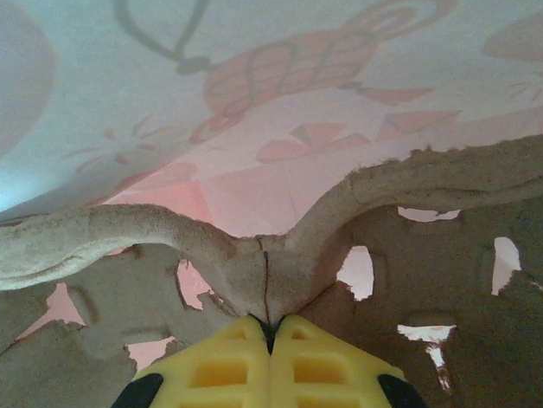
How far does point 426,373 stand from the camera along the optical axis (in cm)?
10.8

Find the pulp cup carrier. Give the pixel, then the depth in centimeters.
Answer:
[425,256], 10.4 centimeters

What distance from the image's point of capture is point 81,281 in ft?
0.395

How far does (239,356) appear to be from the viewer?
71 millimetres

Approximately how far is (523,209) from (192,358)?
3.67 inches

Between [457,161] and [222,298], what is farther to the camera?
[222,298]

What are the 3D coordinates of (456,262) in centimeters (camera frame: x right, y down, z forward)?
(5.7, 1.8, 10.3)

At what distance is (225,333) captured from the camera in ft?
0.263

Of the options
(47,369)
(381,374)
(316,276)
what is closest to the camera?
(381,374)

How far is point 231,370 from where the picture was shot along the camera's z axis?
0.071 metres

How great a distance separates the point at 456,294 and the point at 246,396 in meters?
0.078

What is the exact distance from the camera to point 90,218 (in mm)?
84

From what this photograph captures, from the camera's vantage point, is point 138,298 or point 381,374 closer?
point 381,374

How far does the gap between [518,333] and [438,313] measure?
0.022 meters

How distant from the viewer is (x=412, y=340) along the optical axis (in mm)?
109

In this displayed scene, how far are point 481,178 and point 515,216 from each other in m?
0.031

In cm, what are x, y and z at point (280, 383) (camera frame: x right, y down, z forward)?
(0.2, 3.2, 6.0)

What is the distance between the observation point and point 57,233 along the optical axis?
86mm
